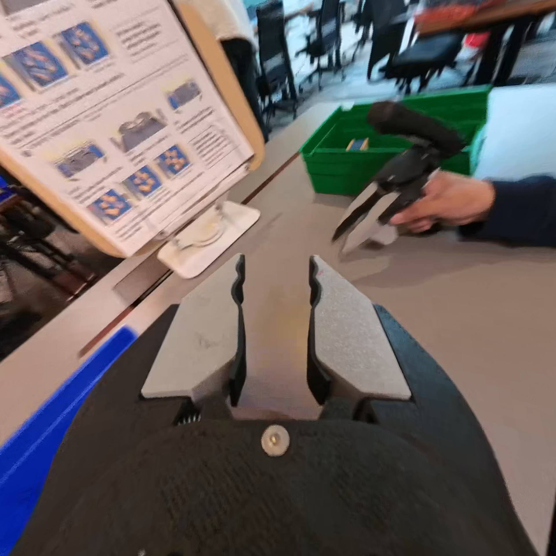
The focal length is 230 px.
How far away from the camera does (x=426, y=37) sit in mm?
1943

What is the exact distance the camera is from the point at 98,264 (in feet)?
6.845

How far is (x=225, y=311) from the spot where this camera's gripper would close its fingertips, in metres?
0.071

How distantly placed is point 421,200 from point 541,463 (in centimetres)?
28.0

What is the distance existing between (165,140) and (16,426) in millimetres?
511

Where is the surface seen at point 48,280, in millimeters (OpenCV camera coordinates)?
(-1699, 16, 1730)

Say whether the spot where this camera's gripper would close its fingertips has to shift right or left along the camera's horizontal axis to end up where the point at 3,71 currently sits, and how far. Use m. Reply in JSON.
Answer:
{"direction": "left", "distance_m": 0.293}

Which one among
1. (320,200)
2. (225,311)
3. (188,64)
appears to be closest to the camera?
(225,311)

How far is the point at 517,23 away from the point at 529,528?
76.86 inches

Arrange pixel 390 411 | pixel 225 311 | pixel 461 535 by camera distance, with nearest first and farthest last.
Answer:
pixel 461 535 → pixel 390 411 → pixel 225 311

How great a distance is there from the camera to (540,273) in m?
0.295

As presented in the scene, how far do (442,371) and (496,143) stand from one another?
0.634m

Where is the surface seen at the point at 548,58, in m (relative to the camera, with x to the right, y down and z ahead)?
(2.468, -2.003, 2.128)

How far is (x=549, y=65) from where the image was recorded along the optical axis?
6.698 feet

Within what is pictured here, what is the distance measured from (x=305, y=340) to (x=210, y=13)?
4.852ft

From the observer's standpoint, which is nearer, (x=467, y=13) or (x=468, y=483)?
(x=468, y=483)

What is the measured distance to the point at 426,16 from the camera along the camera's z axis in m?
1.258

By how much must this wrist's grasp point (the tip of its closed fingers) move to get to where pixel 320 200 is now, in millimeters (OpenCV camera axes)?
(94, -155, 361)

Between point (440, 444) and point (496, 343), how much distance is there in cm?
29.9

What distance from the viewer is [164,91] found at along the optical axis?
33.8 centimetres

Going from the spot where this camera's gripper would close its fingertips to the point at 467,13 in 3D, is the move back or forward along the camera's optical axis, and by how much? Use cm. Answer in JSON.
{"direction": "forward", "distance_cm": 96.2}

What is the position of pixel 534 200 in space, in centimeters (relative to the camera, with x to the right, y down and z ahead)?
(30.5, -9.3, 27.8)

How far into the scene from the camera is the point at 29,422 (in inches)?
9.83

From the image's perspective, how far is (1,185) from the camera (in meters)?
1.506

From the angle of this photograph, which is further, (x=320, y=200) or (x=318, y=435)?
(x=320, y=200)

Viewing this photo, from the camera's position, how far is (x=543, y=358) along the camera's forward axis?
0.243 meters
